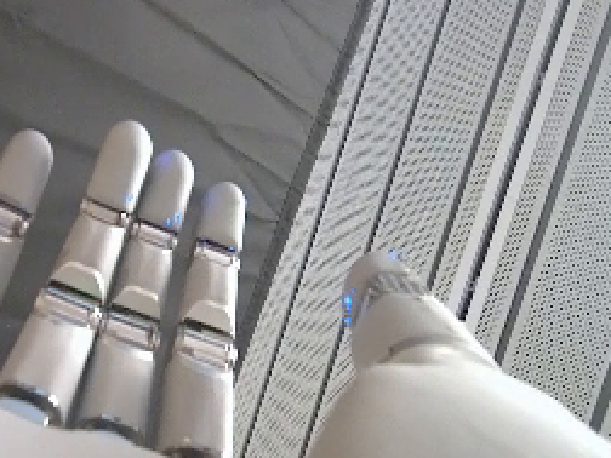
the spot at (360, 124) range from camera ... 6 feet
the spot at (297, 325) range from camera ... 5 feet
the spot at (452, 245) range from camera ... 5 feet
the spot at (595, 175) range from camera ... 4 feet
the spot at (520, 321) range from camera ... 4 feet
